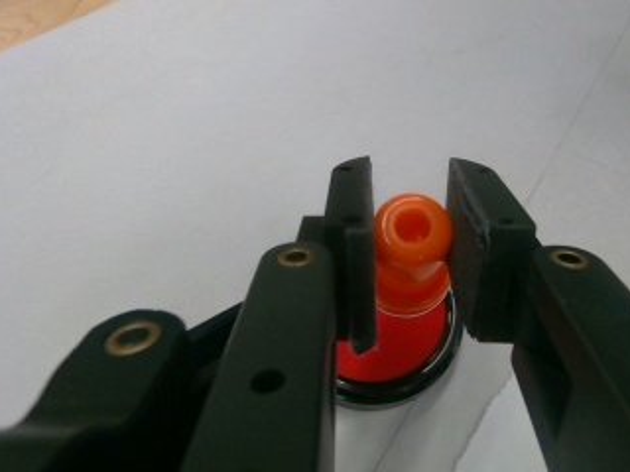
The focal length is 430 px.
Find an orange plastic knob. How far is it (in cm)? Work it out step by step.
Pixel: (412, 225)
Edges: (413, 195), (413, 315)
Apparent size = 315 − 195 = 120 px
True size ≈ 3.0 cm
Distance from the camera = focal length × true size ÷ apparent size = 430 × 3.0 ÷ 120 = 10.8 cm
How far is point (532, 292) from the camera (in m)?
0.08
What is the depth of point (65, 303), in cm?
16.2
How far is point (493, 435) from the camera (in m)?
0.15
